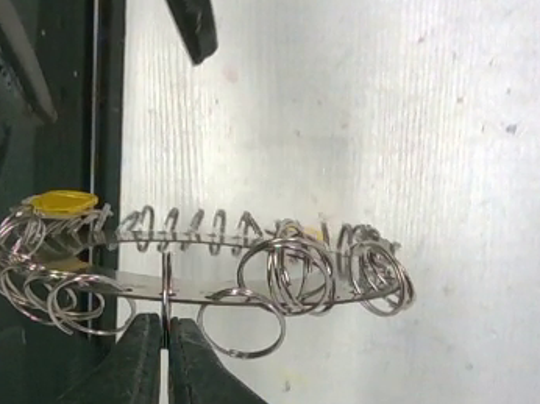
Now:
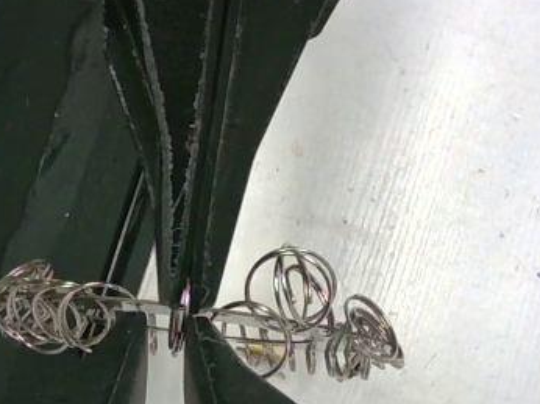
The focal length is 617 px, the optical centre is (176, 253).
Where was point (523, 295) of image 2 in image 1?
[497, 155]
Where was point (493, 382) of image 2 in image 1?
[488, 251]
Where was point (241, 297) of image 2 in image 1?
[217, 237]
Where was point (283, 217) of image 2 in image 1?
[235, 147]
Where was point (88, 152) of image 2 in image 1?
[32, 139]
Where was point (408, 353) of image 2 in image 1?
[394, 246]
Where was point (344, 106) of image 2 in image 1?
[265, 16]
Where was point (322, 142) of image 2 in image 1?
[253, 60]
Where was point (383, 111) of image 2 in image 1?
[306, 9]
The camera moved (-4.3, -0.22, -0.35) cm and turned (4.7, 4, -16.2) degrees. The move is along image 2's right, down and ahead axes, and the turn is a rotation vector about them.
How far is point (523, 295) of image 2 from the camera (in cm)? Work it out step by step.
Same point in image 1: (497, 155)
Lens distortion: small
Corrected for the turn = (497, 155) rotated by (-4.7, -4, 16.2) degrees = (450, 292)
Shift in x = 450 - 523 = -73 px
Pixels from centre = 450 - 176 = 274 px
Depth = (focal length × move right - pixels from centre × move ahead) / shift = (617 × (-4.3) - 274 × (-0.35)) / (-73) = (-2653.1 - (-95.9)) / (-73) = -2557.2 / (-73) = 35.0 cm
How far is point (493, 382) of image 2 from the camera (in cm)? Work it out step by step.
Same point in image 1: (488, 251)
Lens distortion: small
Corrected for the turn = (488, 251) rotated by (-4.7, -4, 16.2) degrees = (420, 380)
Shift in x = 420 - 493 = -73 px
Pixels from centre = 420 - 176 = 244 px
Depth = (focal length × move right - pixels from centre × move ahead) / shift = (617 × (-4.3) - 244 × (-0.35)) / (-73) = (-2653.1 - (-85.4)) / (-73) = -2567.7 / (-73) = 35.2 cm
